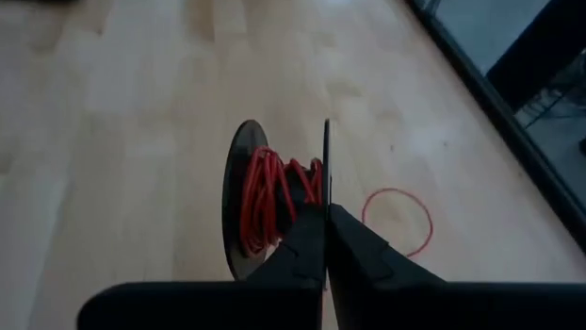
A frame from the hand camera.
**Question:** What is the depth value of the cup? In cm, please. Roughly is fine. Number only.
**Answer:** No cup visible.

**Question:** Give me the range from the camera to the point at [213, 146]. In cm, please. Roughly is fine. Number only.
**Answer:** 30

